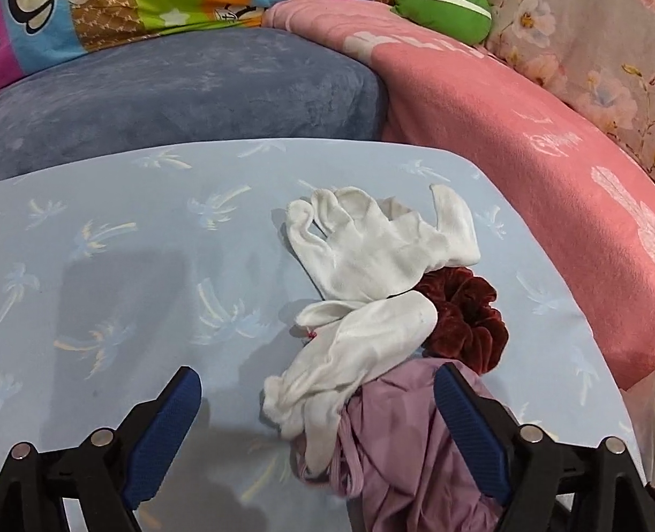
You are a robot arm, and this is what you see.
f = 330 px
Prompt: Could you check which is nearer to the camera, the grey-blue cushion @ 182,93 or the surface at 272,240? Tell me briefly.
Response: The surface at 272,240, I think.

Prompt: Please tell me the depth of the pink blanket @ 552,163 as seen from the camera. Tell me briefly.
Response: Looks like 35.9 centimetres.

Prompt: What's the z-distance of the surface at 384,76 from the camera? Tell me briefly.
Response: Close to 53.2 centimetres.

Prompt: what's the gap in depth from the surface at 214,90 to the surface at 262,29
Tell me briefly.
Response: 24.6 centimetres more distance.

Prompt: Which of the surface at 232,517 and the surface at 120,54 is at the front, depth-wise? Tell me briefly.
Response: The surface at 232,517 is closer to the camera.

Prompt: Please tell me the depth of the surface at 426,290 as seen from the camera. Tell me briefly.
Response: About 19.4 centimetres from the camera.

